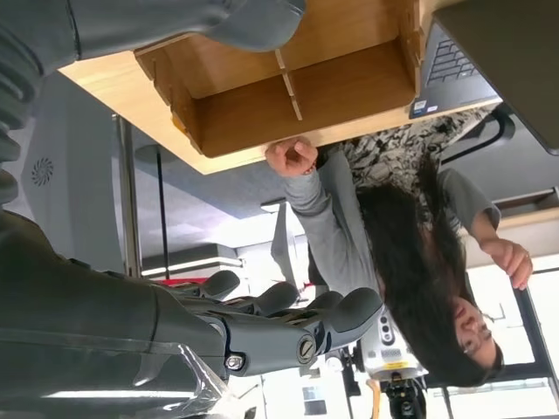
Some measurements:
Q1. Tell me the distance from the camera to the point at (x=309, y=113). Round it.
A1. 33 centimetres.

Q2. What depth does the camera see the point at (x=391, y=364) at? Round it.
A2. 180 centimetres.

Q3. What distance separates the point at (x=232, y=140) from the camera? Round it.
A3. 34 centimetres.

